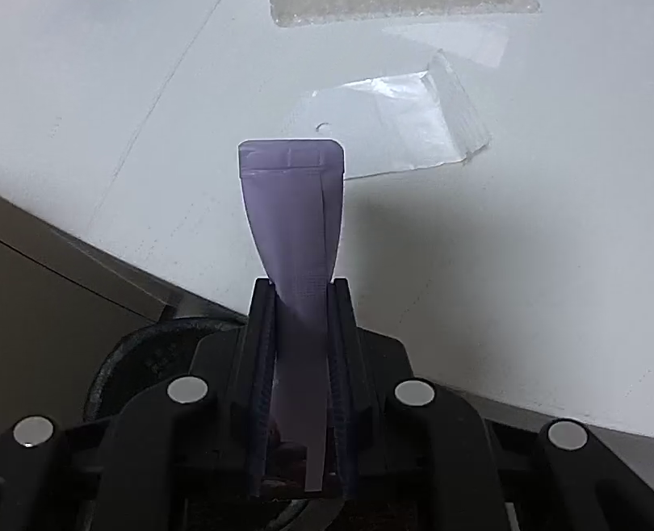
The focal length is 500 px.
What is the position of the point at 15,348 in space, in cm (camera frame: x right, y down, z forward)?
(-39.0, 12.2, 54.2)

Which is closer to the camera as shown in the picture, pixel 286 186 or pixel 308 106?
pixel 286 186

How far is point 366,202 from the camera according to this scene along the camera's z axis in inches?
9.79

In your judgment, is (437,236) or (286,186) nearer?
(286,186)

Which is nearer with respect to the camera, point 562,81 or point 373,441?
point 373,441

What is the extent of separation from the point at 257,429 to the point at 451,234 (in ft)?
0.612

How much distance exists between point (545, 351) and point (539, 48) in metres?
0.186

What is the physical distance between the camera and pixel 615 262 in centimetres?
23.7

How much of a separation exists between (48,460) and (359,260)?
0.192 m

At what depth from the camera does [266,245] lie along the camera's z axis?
0.127m

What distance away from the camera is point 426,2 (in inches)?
11.09

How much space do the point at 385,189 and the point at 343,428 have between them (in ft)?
0.614

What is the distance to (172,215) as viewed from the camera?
0.818 feet

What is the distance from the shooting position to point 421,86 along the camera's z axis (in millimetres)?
265

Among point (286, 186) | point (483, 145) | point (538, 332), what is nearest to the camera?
point (286, 186)

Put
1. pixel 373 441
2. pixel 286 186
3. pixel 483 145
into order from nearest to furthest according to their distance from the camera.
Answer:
pixel 373 441 → pixel 286 186 → pixel 483 145

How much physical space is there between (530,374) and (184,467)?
0.199m

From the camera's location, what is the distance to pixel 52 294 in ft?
1.935

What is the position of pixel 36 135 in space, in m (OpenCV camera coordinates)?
(-0.180, -0.074, 0.264)

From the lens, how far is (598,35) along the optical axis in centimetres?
27.7

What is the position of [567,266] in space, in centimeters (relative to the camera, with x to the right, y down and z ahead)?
(12.4, 0.5, 23.8)

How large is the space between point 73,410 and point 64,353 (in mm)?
141

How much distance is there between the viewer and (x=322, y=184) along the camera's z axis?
0.127 meters
